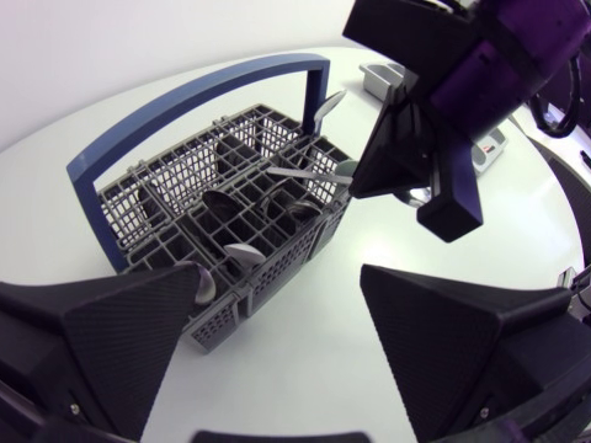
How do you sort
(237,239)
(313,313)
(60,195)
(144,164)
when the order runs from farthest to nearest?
(60,195)
(313,313)
(144,164)
(237,239)

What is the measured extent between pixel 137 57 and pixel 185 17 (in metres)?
0.137

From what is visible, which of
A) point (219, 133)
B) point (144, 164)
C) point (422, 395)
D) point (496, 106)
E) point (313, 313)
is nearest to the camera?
point (422, 395)

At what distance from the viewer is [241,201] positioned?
21.6cm

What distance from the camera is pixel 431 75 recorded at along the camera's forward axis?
0.353 feet

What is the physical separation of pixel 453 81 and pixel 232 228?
0.174 meters

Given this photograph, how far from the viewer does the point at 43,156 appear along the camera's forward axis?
34.6cm

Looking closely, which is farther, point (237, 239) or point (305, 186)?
point (305, 186)

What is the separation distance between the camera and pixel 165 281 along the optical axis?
0.077 meters

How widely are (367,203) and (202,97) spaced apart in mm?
304

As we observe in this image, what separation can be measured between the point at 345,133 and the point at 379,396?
41.8cm

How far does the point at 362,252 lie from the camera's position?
34.6cm

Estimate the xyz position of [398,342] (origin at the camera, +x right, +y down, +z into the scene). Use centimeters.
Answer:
(3.4, 4.0, 8.1)

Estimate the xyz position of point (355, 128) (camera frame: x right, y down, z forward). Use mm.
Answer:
(114, -173, 495)

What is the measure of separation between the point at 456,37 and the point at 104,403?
0.175 meters

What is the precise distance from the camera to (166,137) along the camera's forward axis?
41.1 centimetres

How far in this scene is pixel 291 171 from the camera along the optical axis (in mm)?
229

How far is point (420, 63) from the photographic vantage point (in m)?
0.106

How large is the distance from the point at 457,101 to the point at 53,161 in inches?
21.90

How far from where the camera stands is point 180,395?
220 millimetres

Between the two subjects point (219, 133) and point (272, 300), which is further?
point (272, 300)

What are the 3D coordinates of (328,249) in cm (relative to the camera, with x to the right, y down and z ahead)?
(4.0, 3.4, 34.2)

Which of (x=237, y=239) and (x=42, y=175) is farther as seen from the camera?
(x=42, y=175)
